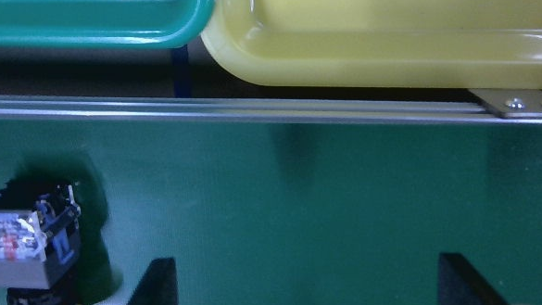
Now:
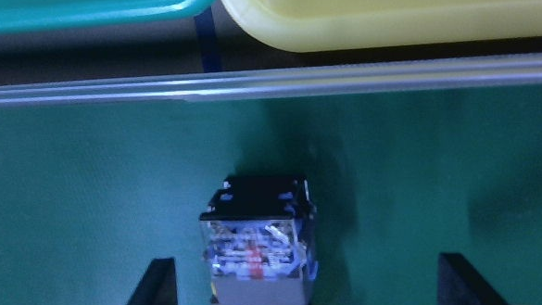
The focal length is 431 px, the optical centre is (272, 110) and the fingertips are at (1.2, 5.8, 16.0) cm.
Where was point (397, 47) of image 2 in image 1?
[341, 88]
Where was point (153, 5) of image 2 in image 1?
[137, 34]
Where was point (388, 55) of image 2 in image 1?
[334, 93]
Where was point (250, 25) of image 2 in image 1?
[224, 60]
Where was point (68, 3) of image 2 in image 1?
[57, 25]
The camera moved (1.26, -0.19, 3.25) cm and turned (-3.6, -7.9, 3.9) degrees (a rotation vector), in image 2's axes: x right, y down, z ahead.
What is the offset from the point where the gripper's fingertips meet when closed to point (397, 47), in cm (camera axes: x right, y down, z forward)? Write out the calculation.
In image 1: (341, 88)
Lens distortion: small
Without the rotation = (341, 88) rotated by (3.6, 7.9, -3.9) degrees = (402, 53)
Shift in y = 53 - 47 = 6 px, too small to triangulate
Estimated depth ≈ 17.9 cm
Right of the camera = (x - centre x) · depth / focal length = (397 - 272) · 17.9 / 431 = 5.2 cm
Down from the camera = (y - centre y) · depth / focal length = (47 - 110) · 17.9 / 431 = -2.6 cm
Offset = (right, down, depth) - fingertips = (5.2, -2.6, 17.9) - (1.2, 5.8, 16.0) = (4.0, -8.4, 1.9) cm
If I closed now, would that point be between the fingertips? no
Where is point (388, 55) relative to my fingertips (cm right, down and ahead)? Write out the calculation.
In image 1: (334, 93)
Lens distortion: small
Without the rotation = (334, 93) rotated by (3.6, 7.9, -3.9) degrees = (394, 58)
Shift in x = 394 - 388 = 6 px, too small to triangulate
Estimated depth ≈ 18.3 cm
Right of the camera = (x - centre x) · depth / focal length = (388 - 272) · 18.3 / 431 = 4.9 cm
Down from the camera = (y - centre y) · depth / focal length = (55 - 110) · 18.3 / 431 = -2.3 cm
Offset = (right, down, depth) - fingertips = (4.9, -2.3, 18.3) - (1.2, 5.8, 16.0) = (3.7, -8.1, 2.3) cm
If I closed now, would that point be between the fingertips? no
